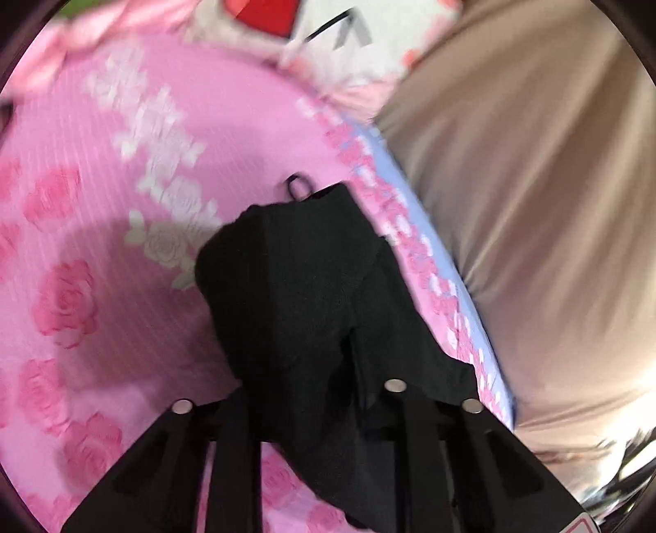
Operator: which one is more distant the spot at pixel column 194, row 288 or the spot at pixel column 140, row 318
Robot: spot at pixel column 194, row 288
Operator: How far apart, point to point, are the spot at pixel column 410, row 133 and the spot at pixel column 249, row 167 in centimeters? Leave out the unit.
Robot: 38.2
Operator: What's the camera's distance to the spot at pixel column 133, row 181 in centimeters? Leave out the unit.
Robot: 10.4
Operator: does the spot at pixel column 249, row 167 sit further than 40 centimeters away from the lens
Return a boolean.
Robot: false
Operator: Which one's further back, the spot at pixel column 319, row 124 or the spot at pixel column 213, row 423?
Robot: spot at pixel column 319, row 124
Operator: What's the range from the camera to the spot at pixel column 410, row 133 in centimeters? Leave out the unit.
Robot: 41.5
